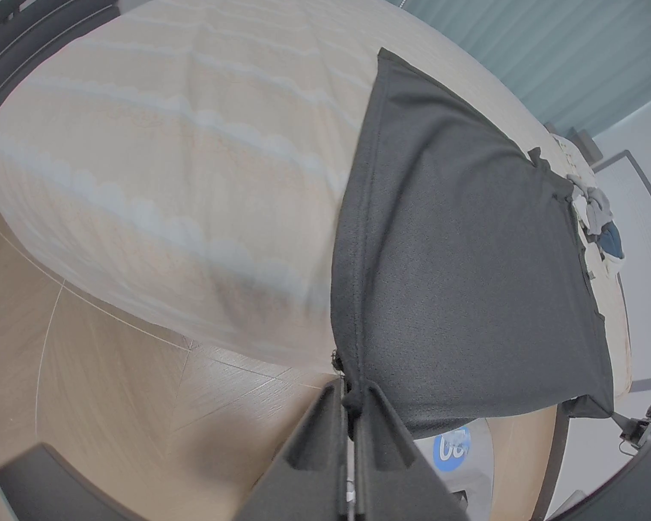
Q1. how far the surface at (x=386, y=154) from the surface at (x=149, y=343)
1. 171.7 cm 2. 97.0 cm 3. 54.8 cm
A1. 3

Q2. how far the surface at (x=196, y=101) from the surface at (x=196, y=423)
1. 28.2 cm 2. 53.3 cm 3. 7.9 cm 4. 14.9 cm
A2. 2

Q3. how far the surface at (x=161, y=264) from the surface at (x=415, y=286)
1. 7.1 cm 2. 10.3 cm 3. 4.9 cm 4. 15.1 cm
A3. 4

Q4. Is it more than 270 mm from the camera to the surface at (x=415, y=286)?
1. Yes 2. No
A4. 2

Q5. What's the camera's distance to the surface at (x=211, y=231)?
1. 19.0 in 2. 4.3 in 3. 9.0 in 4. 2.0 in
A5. 2

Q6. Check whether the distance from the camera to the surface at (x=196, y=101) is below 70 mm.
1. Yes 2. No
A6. 2

